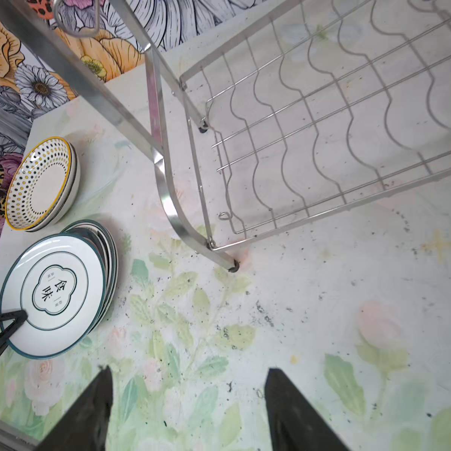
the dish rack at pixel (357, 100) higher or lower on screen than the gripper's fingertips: higher
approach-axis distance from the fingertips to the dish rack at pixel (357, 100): 285 millimeters
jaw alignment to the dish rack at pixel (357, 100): 212 millimeters right and 90 millimeters up
